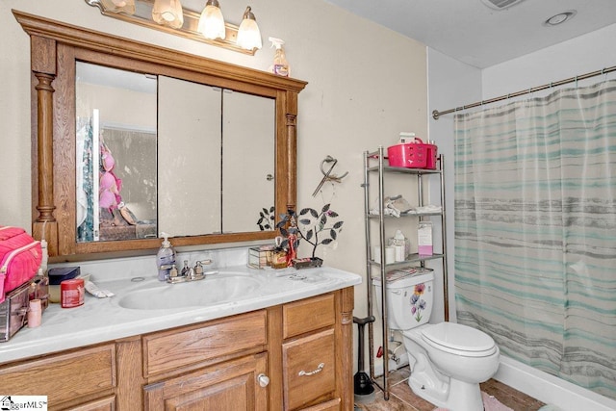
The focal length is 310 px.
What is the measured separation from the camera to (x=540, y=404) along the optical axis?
190cm

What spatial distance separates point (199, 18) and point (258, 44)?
294 mm

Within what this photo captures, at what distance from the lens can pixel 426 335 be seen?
6.13 ft

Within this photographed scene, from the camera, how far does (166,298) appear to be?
4.21ft

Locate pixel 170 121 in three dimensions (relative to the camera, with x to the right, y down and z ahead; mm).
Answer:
(-625, -382, 1411)

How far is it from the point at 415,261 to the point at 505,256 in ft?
2.17

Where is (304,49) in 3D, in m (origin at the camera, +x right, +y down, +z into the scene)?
(-0.02, -0.94, 1.87)

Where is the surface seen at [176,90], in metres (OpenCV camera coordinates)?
(-0.60, -0.52, 1.41)

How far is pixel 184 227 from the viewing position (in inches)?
56.7

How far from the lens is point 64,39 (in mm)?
1147

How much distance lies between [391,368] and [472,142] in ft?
5.81

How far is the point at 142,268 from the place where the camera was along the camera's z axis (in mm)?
1386

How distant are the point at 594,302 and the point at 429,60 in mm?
1975

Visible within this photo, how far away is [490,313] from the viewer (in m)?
2.26

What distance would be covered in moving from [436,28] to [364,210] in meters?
1.39

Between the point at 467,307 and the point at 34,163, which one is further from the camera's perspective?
the point at 467,307

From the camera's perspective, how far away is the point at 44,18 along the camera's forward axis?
3.59ft

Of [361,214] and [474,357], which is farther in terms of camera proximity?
[361,214]

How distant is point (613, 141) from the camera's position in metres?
1.72

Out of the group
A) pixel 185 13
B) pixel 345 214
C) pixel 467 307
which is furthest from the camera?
pixel 467 307

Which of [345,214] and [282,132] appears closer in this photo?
[282,132]

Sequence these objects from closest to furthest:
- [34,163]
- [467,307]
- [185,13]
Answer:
1. [34,163]
2. [185,13]
3. [467,307]

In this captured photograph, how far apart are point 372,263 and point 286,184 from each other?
32.7 inches
